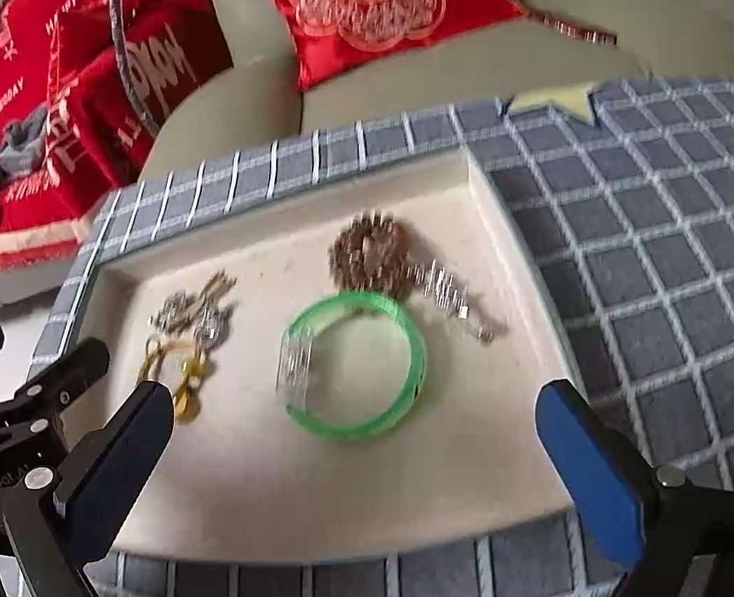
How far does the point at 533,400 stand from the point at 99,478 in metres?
0.175

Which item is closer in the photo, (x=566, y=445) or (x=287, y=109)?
(x=566, y=445)

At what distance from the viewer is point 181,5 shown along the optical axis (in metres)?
0.932

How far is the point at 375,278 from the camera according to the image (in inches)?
9.05

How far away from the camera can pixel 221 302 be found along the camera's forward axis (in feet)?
0.895

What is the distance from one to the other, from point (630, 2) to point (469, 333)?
0.689m

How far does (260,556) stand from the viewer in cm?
17.7

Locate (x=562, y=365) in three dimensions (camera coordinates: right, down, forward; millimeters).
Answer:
(81, 29, 165)

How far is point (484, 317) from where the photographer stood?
0.217 meters

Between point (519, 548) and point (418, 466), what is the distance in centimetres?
6.0

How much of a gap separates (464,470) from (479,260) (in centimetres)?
11.6

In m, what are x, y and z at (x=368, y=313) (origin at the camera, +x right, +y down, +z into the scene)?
(0.001, 0.008, 0.236)

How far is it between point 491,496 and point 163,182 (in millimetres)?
400

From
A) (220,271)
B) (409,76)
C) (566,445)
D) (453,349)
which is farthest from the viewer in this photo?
(409,76)

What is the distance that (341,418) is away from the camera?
207 mm

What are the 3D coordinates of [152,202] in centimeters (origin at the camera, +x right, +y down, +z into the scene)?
(-21.3, -9.2, 38.3)

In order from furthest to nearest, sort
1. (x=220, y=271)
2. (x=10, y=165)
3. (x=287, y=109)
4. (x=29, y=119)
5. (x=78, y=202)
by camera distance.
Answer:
(x=29, y=119) > (x=10, y=165) > (x=78, y=202) > (x=287, y=109) > (x=220, y=271)

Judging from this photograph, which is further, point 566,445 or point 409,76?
point 409,76

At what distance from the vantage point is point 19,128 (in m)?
0.863

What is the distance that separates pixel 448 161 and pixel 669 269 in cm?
15.1

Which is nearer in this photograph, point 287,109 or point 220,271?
point 220,271

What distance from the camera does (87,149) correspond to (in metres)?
0.669

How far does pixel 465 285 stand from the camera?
0.231 m
